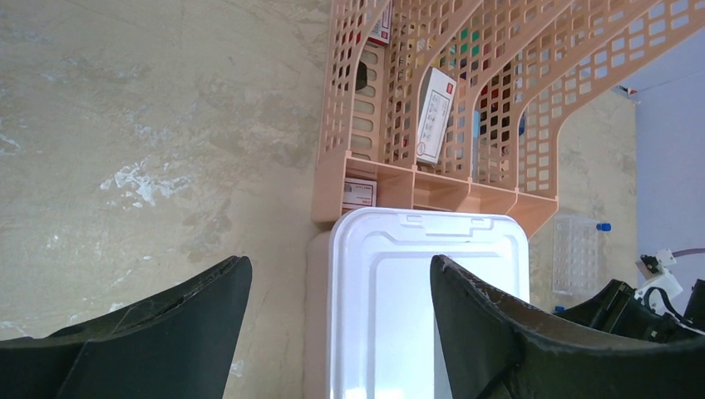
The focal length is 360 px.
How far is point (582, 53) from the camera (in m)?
0.397
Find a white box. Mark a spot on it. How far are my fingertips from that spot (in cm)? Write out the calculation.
Where the fingertips would meet: at (339, 263), depth ≈ 14.8 cm
White box: at (439, 85), depth ≈ 44.4 cm
Ahead = object depth - fingertip depth = 44.4 - 14.8 = 29.6 cm
Right of the fingertips ≈ 10.9 cm
Down from the fingertips ≈ -17.2 cm
Distance = sqrt(ahead^2 + right^2 + down^2) = sqrt(29.6^2 + 10.9^2 + (-17.2)^2) = 35.9 cm
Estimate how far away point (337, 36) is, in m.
0.434
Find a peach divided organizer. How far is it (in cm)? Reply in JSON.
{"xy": [534, 54], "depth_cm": 46.1}
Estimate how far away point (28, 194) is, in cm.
31.2
